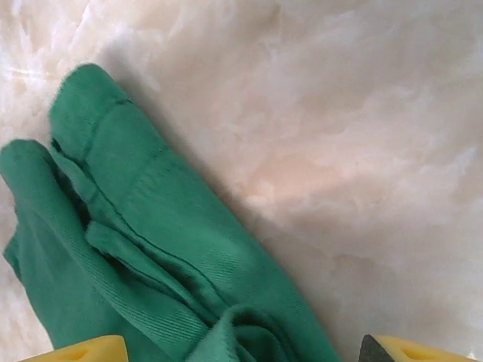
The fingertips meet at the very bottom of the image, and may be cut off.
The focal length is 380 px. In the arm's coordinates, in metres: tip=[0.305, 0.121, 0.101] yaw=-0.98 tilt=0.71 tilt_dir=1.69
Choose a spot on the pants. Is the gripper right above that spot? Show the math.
Pants: at (156, 255)
Where the gripper would land: (371, 265)
Gap right in the picture: about -0.104 m
Gap up in the picture: about -0.005 m, ignoring height (the point only appears above the landing spot because of the viewpoint)
Picture right, in the arm's axes = (cos(yaw), sin(yaw)) = (cos(-0.98), sin(-0.98)) = (0.557, -0.830)
Picture up, in the arm's axes = (-sin(yaw), cos(yaw)) = (0.830, 0.557)
Move = gap right * picture right + gap up * picture up = -0.104 * (0.557, -0.830) + (-0.005) * (0.830, 0.557) = (-0.062, 0.084) m
Target = tip + move = (0.305, 0.121) + (-0.062, 0.084) = (0.243, 0.205) m
Distance to move = sqrt((-0.062)^2 + 0.084^2) = 0.104 m
Lined up (within 0.02 m)? 0.104 >= 0.02, so no
